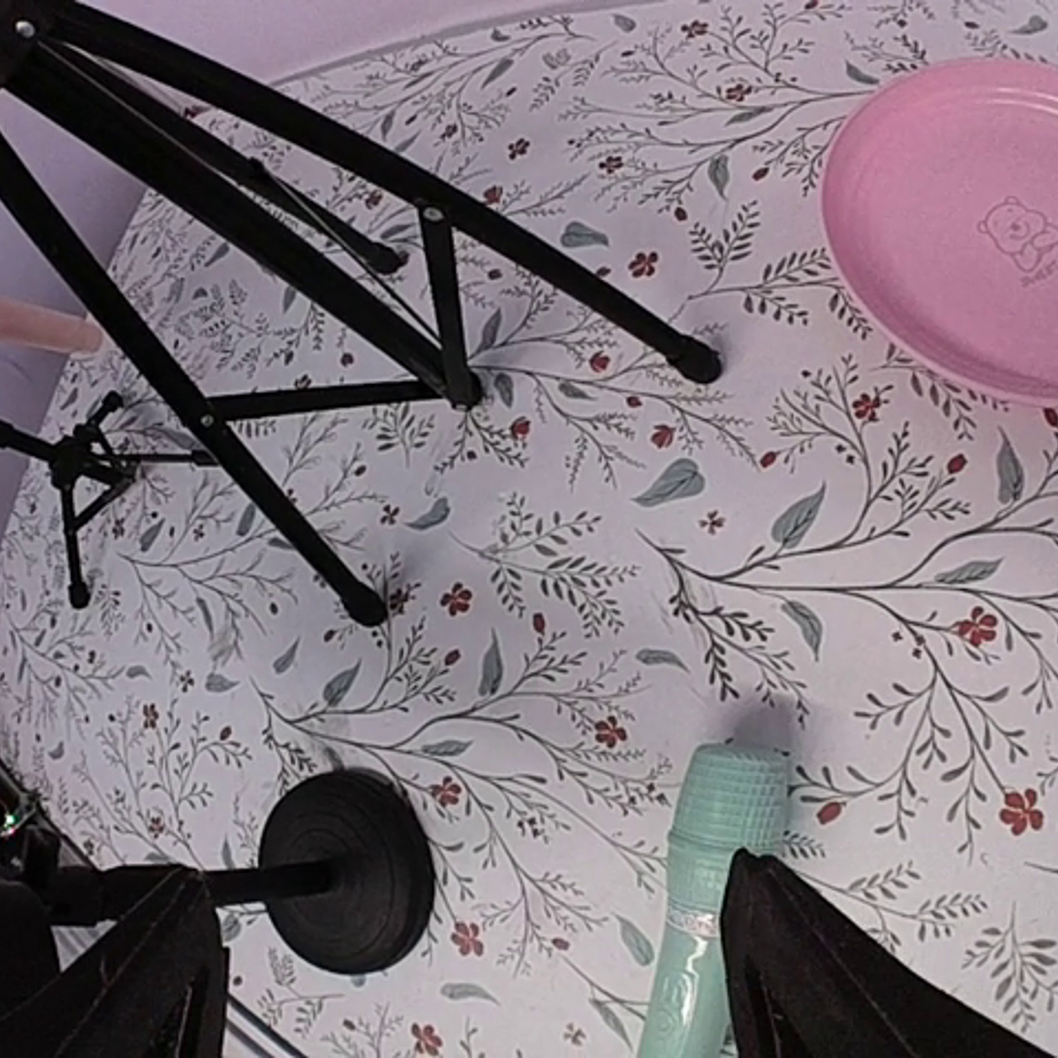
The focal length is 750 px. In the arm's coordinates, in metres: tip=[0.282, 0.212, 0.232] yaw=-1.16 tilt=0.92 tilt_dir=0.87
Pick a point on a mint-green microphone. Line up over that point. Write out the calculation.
Mint-green microphone: pixel (732, 805)
Spot straight below the gripper: (735, 819)
Offset right in the picture ≈ -0.001 m
Offset up in the picture ≈ 0.006 m
Picture right, in the arm's axes = (cos(yaw), sin(yaw)) = (cos(-1.16), sin(-1.16)) = (0.399, -0.917)
Picture up, in the arm's axes = (-sin(yaw), cos(yaw)) = (0.917, 0.399)
Move = offset right × picture right + offset up × picture up = -0.001 × (0.399, -0.917) + 0.006 × (0.917, 0.399) = (0.005, 0.003) m
New position = tip + move = (0.282, 0.212) + (0.005, 0.003) = (0.287, 0.215) m
Distance to move = √(0.005² + 0.003²) = 0.006 m
Lined up before the move (within 0.02 m)? 0.006 < 0.02, so yes
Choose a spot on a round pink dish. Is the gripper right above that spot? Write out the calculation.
Round pink dish: pixel (997, 186)
Spot straight below the gripper: (735, 819)
Offset right in the picture ≈ 0.174 m
Offset up in the picture ≈ 0.258 m
Picture right, in the arm's axes = (cos(yaw), sin(yaw)) = (cos(-1.16), sin(-1.16)) = (0.399, -0.917)
Picture up, in the arm's axes = (-sin(yaw), cos(yaw)) = (0.917, 0.399)
Move = offset right × picture right + offset up × picture up = 0.174 × (0.399, -0.917) + 0.258 × (0.917, 0.399) = (0.306, -0.057) m
New position = tip + move = (0.282, 0.212) + (0.306, -0.057) = (0.588, 0.155) m
Distance to move = √(0.306² + (-0.057)²) = 0.311 m
Lined up (within 0.02 m)? 0.311 ≥ 0.02, so no
